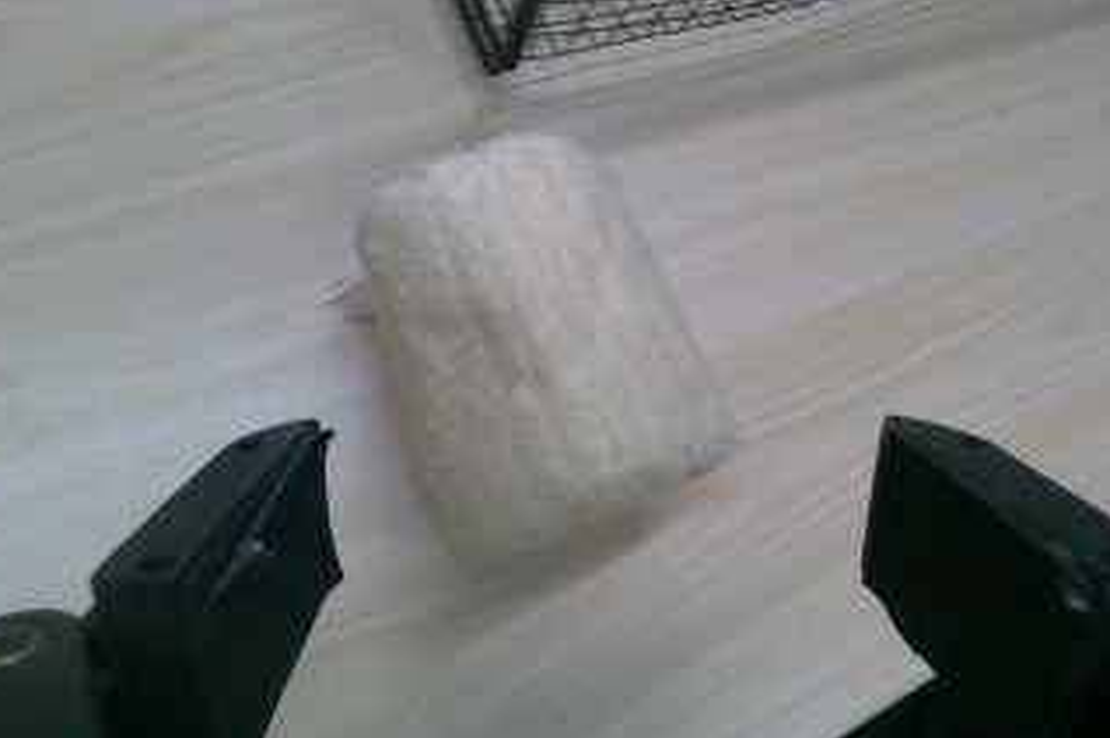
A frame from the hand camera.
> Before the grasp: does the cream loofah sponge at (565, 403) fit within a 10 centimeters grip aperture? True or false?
True
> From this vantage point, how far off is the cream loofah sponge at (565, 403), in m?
Approx. 0.138 meters
